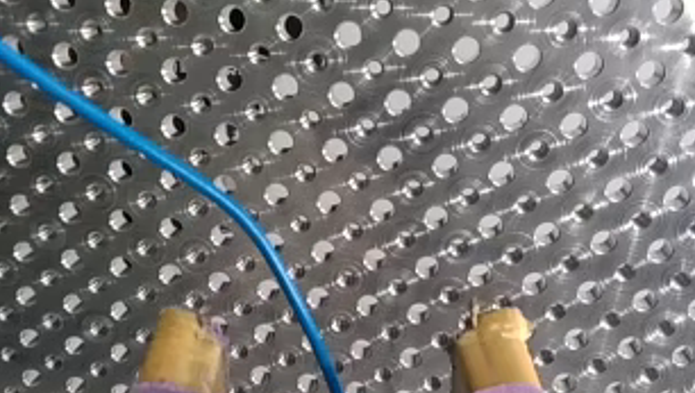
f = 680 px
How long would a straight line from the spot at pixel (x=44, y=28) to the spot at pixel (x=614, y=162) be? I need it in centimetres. 20.3 centimetres
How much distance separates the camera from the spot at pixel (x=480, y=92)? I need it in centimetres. 23.3 centimetres
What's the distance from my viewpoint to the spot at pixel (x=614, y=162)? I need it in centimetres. 23.6 centimetres
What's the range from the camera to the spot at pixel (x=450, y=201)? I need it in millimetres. 250 millimetres
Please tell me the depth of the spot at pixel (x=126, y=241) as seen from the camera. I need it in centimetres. 26.7 centimetres
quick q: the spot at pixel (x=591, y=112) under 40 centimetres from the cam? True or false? true
